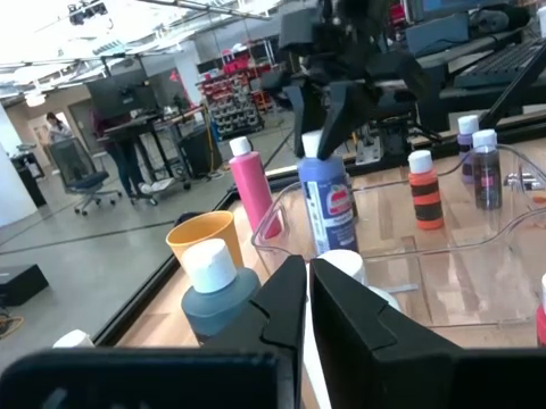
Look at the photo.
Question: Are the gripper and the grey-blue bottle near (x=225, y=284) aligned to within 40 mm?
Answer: nope

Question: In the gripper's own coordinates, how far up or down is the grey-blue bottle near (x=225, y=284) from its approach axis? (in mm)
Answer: It's 66 mm down in the gripper's frame.

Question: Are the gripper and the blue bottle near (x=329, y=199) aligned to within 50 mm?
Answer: nope

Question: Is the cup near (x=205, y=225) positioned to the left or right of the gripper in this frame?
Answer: Left for the cup near (x=205, y=225).

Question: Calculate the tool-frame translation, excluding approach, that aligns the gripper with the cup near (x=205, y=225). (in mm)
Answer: Shift 95 mm left and 120 mm down.

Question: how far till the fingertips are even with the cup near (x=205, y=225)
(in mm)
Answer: It's 324 mm.

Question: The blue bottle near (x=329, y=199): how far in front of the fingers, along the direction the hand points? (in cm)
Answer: About 26.4 cm, forward only.

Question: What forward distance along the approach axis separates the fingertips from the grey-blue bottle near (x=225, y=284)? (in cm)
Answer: 10.0 cm or so.

